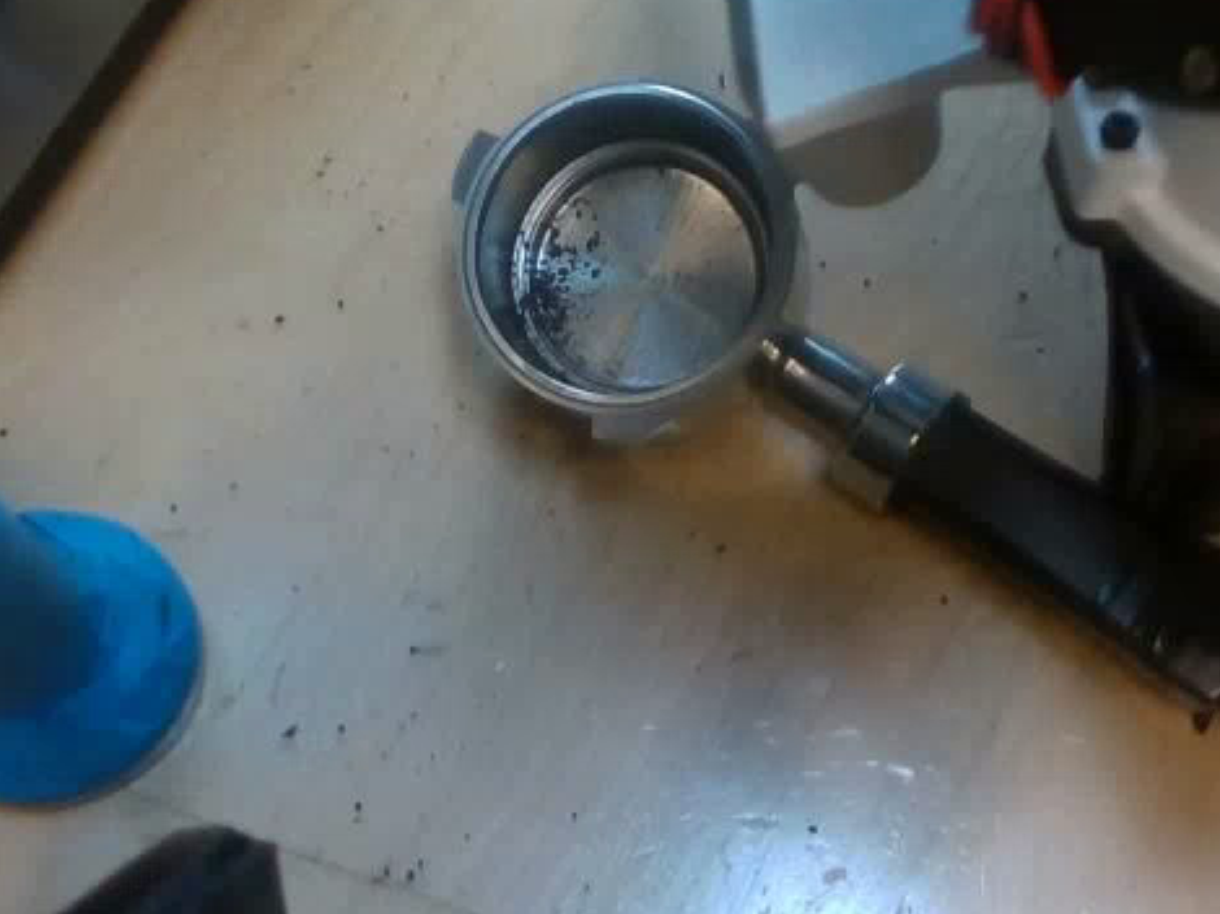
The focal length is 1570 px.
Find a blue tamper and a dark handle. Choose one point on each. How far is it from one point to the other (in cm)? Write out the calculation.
Blue tamper: pixel (42, 653), depth: about 24.3 cm
Dark handle: pixel (1068, 549), depth: about 28.4 cm
Gap across the image: about 16.6 cm
Depth gap = 28.4 - 24.3 = 4.1 cm
Straight-line distance = sqrt(gap across the image^2 + depth gap^2) = sqrt(16.6^2 + 4.1^2) = 17.1 cm
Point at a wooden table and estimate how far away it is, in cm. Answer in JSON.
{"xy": [561, 782], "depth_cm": 27.9}
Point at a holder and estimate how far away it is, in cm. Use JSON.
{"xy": [878, 429], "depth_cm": 28.7}
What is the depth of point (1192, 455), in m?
0.26
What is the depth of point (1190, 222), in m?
0.18
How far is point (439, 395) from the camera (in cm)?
30.2
